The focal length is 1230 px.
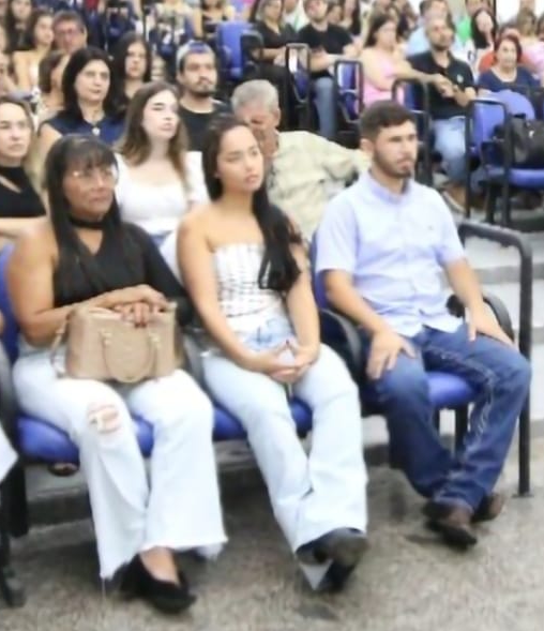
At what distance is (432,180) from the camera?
656 centimetres

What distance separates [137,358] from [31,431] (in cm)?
30

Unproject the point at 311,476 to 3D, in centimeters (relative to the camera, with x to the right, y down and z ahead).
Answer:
(9, 39, 297)

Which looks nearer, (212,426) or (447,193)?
(212,426)

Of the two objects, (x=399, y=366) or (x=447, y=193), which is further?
(x=447, y=193)

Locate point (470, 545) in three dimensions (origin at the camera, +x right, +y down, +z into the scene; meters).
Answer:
(0.52, 0.60, 3.20)

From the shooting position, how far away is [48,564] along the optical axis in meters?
3.13

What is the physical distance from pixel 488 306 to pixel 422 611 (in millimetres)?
1120

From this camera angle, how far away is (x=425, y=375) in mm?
3287

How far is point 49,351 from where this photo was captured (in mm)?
3101

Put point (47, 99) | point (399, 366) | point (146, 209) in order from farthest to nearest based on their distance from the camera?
point (47, 99) > point (146, 209) > point (399, 366)

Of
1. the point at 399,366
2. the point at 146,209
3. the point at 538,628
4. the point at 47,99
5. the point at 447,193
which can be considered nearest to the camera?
the point at 538,628

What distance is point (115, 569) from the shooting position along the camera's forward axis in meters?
2.85

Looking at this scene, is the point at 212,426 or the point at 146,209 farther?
the point at 146,209

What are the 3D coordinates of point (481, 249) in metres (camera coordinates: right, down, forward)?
(1.03, -0.33, 6.04)

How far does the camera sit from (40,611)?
2.87 metres

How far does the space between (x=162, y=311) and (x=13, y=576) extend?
729mm

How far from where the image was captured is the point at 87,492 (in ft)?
11.1

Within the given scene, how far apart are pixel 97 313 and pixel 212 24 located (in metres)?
6.77

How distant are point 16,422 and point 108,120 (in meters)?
2.10

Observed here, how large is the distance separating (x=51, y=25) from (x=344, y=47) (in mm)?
2907

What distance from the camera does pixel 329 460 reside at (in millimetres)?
2973

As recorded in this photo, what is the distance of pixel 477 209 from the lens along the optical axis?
669 centimetres
